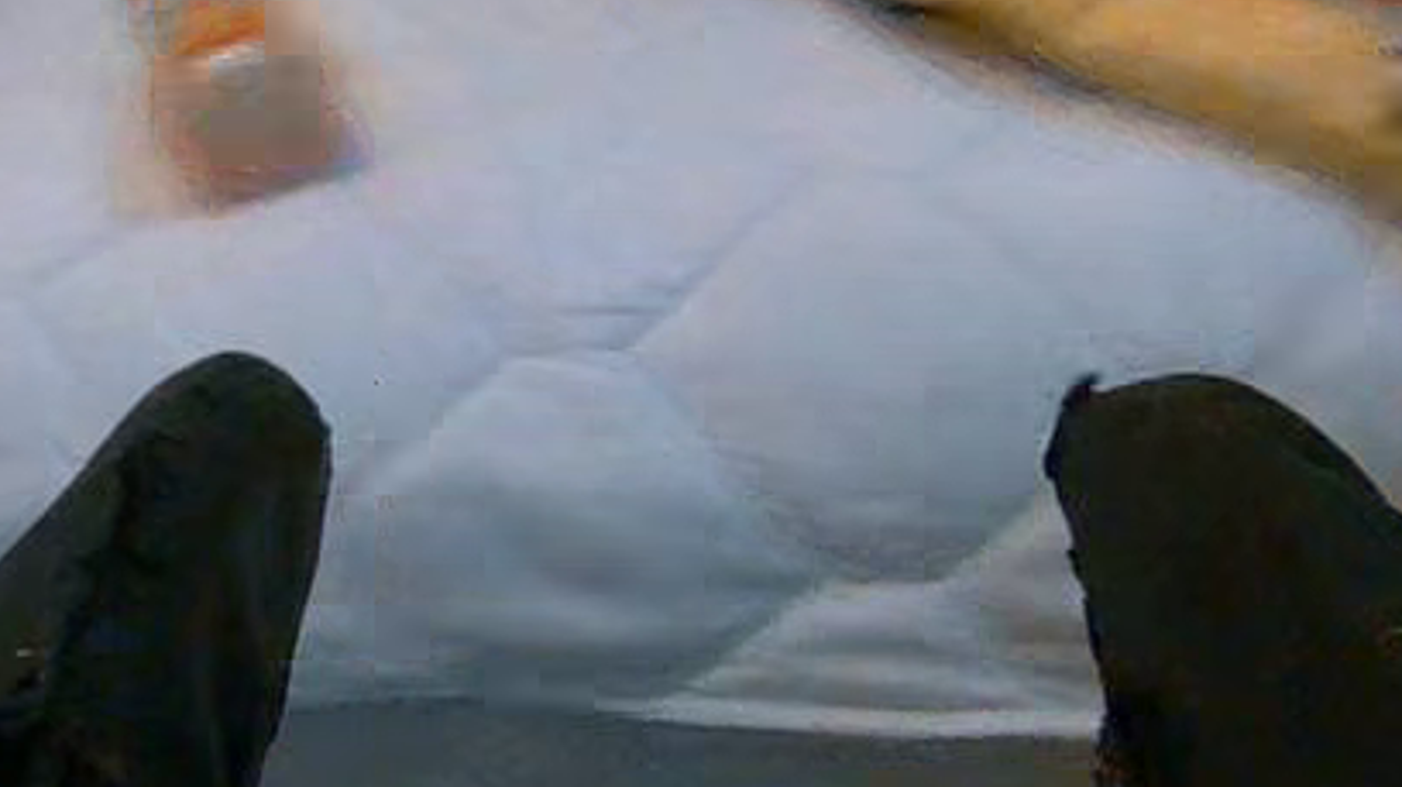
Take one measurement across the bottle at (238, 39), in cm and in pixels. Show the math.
Actual size ≈ 5.2 cm
Opposite edges: (149, 70), (302, 18)
Apparent size = √((302 − 149)² + (70 − 18)²) = 162 px
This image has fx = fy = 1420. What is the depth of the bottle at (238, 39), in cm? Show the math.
Distance = focal length × actual size ÷ apparent size = 1420 × 5.2 ÷ 162 = 45.6 cm
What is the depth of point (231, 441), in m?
0.090
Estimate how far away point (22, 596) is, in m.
0.070
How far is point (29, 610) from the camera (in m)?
0.068
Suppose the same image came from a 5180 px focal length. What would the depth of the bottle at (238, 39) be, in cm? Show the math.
Distance = focal length × actual size ÷ apparent size = 5180 × 5.2 ÷ 162 = 166.3 cm
